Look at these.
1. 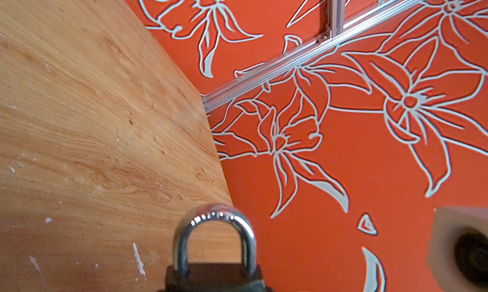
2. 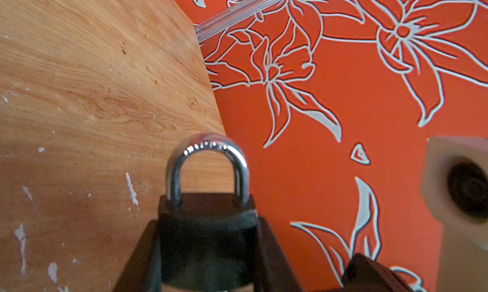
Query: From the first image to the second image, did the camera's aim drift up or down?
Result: down
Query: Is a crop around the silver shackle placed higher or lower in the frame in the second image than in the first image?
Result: higher
